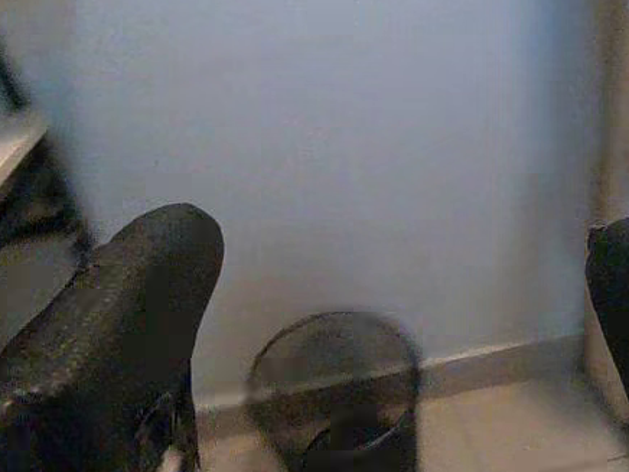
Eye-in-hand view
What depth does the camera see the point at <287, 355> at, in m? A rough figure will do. 0.97 metres.
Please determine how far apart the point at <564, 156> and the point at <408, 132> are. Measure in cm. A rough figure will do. 23 centimetres.
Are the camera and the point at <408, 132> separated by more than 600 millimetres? Yes.
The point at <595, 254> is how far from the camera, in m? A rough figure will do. 0.10 metres.
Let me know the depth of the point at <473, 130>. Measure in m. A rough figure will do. 0.80 metres.
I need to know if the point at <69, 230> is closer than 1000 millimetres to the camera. Yes.
